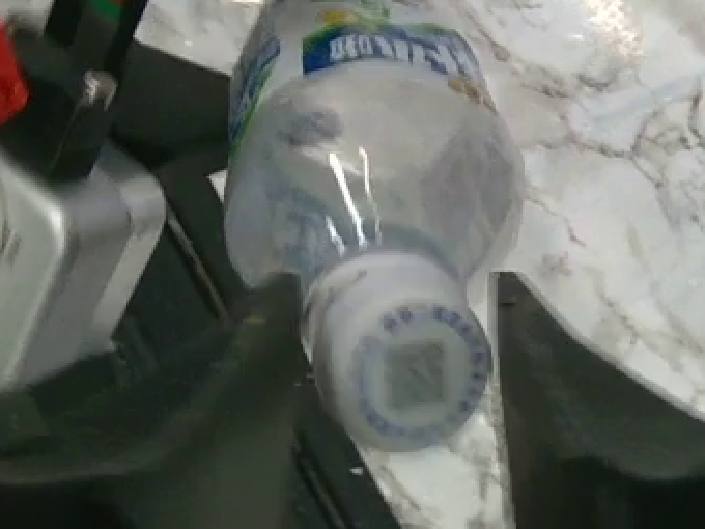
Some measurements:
How about the small whitish bottle cap, does it exceed 60 mm across? Answer yes or no.
No.
